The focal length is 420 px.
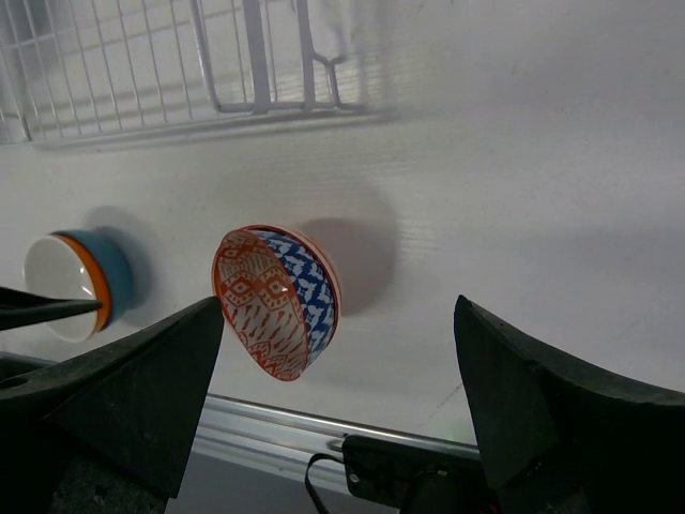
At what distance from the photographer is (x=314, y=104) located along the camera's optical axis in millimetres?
324

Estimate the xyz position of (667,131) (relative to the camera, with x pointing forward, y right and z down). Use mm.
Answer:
(242, 184, -72)

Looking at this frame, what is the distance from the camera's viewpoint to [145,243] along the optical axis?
1.473ft

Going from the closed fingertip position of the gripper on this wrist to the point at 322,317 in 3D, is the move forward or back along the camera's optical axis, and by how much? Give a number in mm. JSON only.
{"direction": "forward", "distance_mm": 129}

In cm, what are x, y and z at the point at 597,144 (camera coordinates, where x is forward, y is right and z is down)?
(25.8, 15.3, -6.9)

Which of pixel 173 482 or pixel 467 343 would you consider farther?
pixel 467 343

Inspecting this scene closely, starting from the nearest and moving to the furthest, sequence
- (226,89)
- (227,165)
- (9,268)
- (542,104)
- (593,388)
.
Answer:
1. (593,388)
2. (542,104)
3. (226,89)
4. (227,165)
5. (9,268)

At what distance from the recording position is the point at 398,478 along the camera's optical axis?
0.39m

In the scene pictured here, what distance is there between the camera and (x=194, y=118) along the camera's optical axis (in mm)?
373

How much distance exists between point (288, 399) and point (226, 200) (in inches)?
8.32

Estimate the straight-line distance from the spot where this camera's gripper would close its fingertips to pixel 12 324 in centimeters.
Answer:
18.2

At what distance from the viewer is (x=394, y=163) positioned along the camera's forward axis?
313 millimetres

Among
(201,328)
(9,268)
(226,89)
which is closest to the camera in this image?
(201,328)

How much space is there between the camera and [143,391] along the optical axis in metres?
0.09

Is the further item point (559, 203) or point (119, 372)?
point (559, 203)

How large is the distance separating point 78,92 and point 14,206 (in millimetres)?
209

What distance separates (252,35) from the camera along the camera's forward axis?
0.33 m

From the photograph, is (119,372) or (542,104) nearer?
(119,372)

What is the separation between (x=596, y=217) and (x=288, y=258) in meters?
0.20

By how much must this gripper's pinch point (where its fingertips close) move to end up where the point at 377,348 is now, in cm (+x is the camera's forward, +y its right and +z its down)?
(22.1, 2.8, 6.4)

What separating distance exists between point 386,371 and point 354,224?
0.14 metres

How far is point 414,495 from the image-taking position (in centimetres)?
34.7

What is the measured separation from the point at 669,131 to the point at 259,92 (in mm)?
283

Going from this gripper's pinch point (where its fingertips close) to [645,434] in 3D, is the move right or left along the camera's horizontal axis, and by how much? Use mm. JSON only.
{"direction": "right", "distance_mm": 42}

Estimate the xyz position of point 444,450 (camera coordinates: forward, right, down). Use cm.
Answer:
(37.5, 8.4, 17.5)

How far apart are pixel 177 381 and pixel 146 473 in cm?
2.3

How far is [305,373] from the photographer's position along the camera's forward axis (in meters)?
0.41
